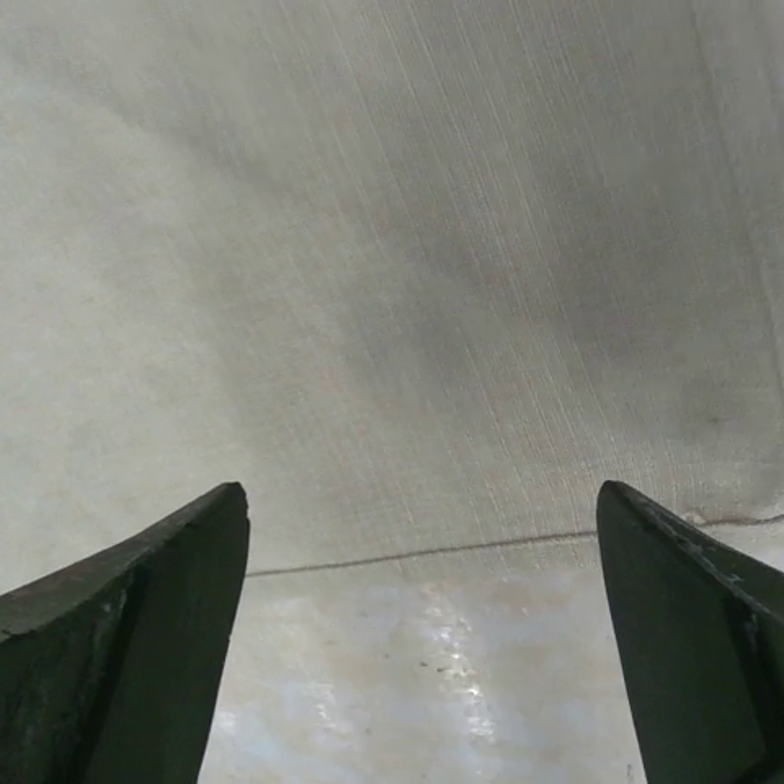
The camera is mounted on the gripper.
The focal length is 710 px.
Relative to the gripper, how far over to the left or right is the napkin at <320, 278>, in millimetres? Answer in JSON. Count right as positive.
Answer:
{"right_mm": -26}
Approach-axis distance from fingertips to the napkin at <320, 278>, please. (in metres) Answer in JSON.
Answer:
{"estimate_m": 0.054}
